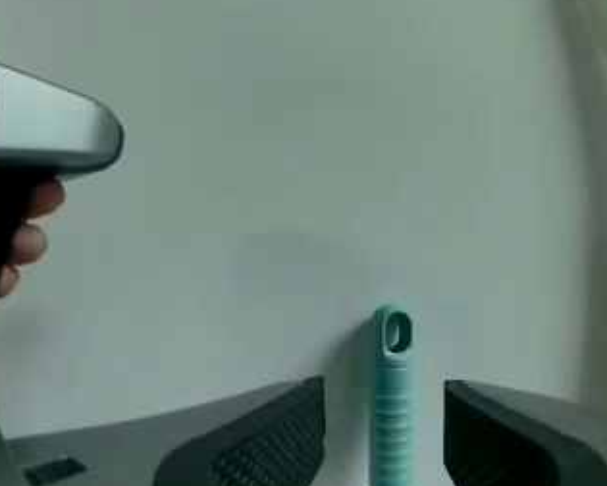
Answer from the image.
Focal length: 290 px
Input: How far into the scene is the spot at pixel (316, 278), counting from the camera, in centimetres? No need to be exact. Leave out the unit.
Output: 16
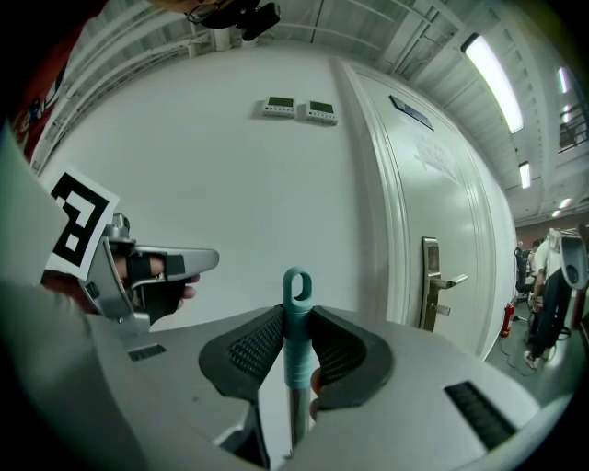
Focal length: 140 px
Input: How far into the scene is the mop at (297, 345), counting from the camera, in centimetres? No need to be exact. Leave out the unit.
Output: 10
